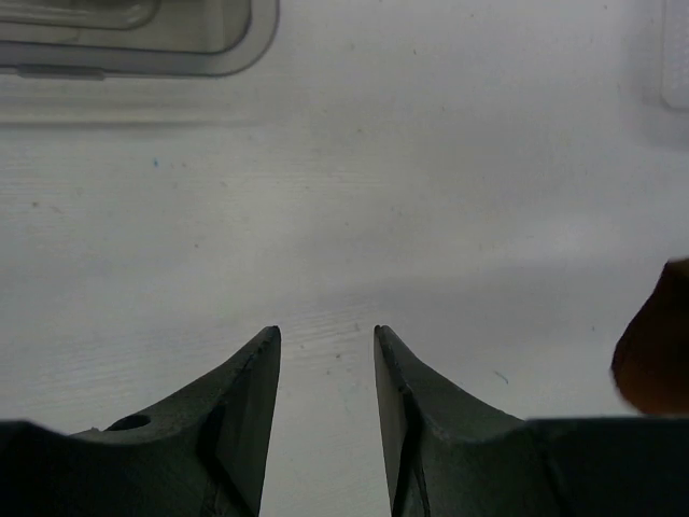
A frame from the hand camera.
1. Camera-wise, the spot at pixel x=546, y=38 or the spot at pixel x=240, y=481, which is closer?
spot at pixel x=240, y=481
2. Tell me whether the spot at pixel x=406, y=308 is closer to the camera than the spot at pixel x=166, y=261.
no
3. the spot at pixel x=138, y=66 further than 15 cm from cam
yes
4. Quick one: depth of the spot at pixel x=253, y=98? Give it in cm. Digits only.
31.4
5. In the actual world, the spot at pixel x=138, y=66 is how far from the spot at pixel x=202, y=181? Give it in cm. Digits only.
8.6
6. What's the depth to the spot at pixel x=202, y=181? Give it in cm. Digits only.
30.4
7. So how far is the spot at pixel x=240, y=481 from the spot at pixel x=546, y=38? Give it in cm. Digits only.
47.7
